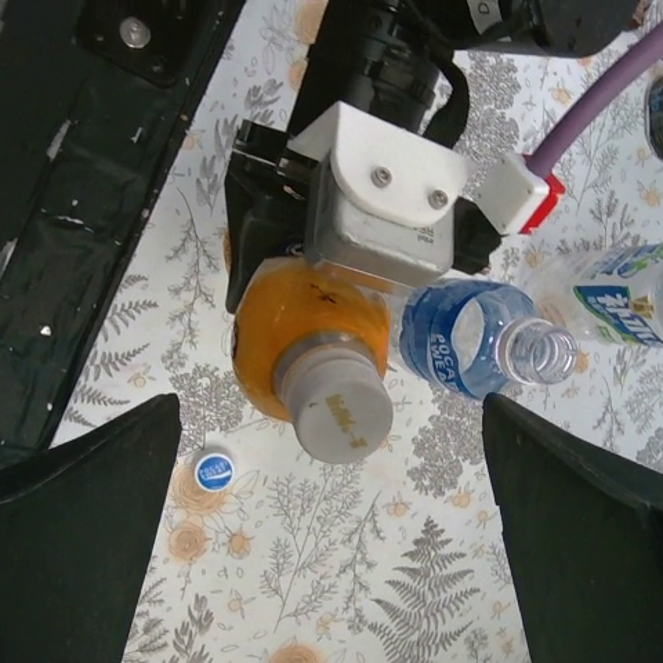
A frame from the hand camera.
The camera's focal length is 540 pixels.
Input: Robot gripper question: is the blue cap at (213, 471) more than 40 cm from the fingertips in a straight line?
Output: No
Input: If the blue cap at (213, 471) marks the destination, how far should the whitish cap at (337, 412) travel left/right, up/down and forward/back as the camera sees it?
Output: 8.8 cm left, 7.5 cm down, 23.5 cm forward
